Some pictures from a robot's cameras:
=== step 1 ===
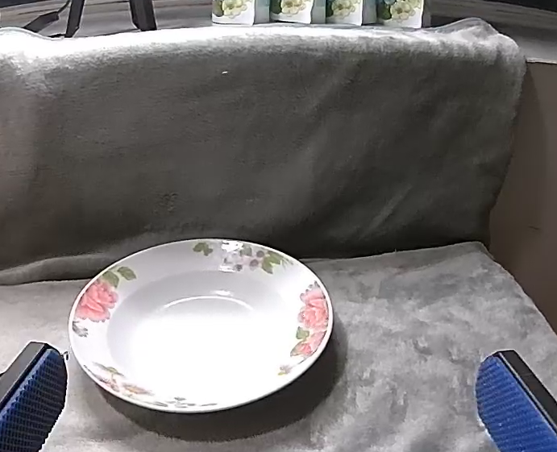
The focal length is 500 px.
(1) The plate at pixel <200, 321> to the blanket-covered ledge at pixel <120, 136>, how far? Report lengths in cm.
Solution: ~15.2 centimetres
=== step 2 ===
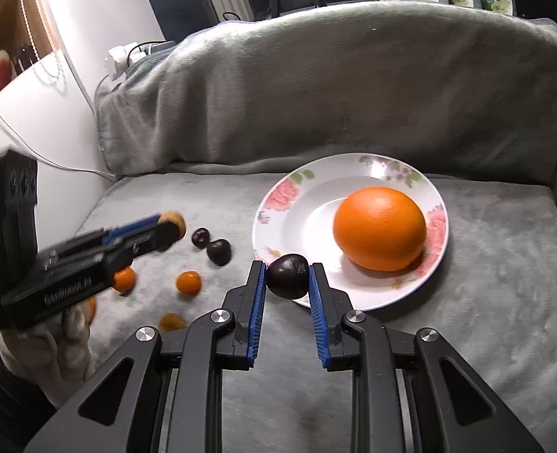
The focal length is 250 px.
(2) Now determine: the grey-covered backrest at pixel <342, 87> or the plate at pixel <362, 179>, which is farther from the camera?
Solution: the plate
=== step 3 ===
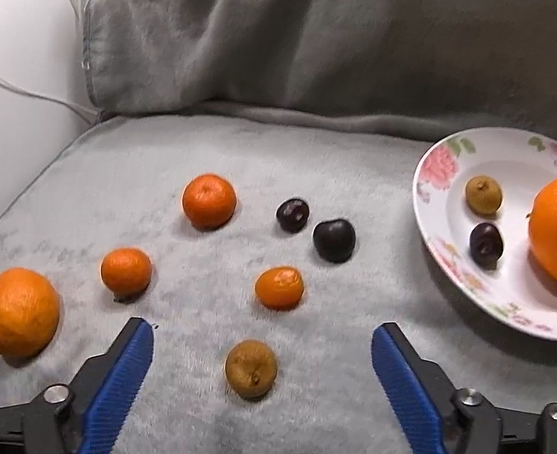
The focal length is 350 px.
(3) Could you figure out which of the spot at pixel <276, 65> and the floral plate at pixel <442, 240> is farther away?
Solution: the spot at pixel <276, 65>
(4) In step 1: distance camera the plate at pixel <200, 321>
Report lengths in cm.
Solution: ~35.3 centimetres
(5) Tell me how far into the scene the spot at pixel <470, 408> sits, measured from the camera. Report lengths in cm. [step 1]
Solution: ~28.2 centimetres
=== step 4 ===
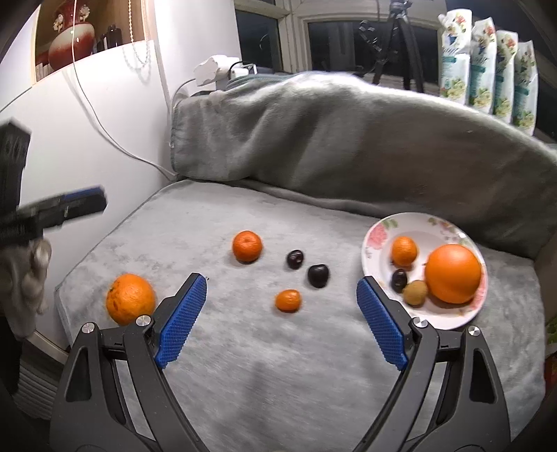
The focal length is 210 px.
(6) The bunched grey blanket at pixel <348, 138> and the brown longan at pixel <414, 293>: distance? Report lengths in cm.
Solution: ~21.2 centimetres
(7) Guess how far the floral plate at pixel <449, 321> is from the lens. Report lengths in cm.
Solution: ~14.6 centimetres
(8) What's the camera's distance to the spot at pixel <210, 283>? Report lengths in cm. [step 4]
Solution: ~25.5 centimetres
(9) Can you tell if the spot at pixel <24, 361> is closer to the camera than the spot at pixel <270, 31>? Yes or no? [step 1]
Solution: yes
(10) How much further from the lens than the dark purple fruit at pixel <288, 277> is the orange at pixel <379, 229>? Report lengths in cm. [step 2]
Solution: ~3.8 centimetres
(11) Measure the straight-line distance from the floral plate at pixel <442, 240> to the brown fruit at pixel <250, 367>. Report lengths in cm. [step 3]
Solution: ~12.3 centimetres
